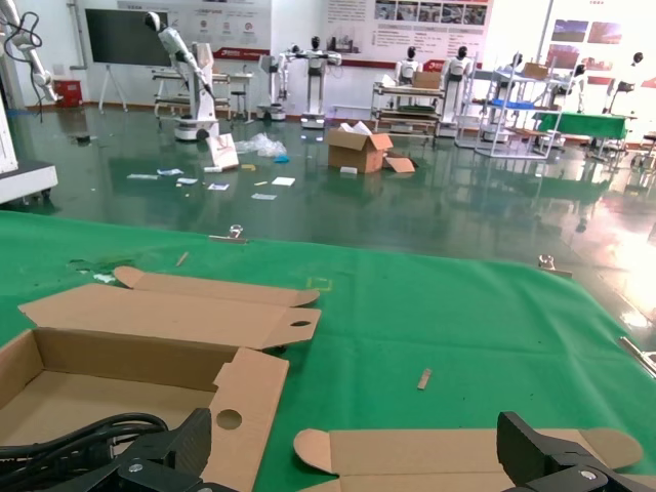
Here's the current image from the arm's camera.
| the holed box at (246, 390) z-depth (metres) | 0.3 |
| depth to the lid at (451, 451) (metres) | 0.4 |
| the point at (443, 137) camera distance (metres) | 5.5 |
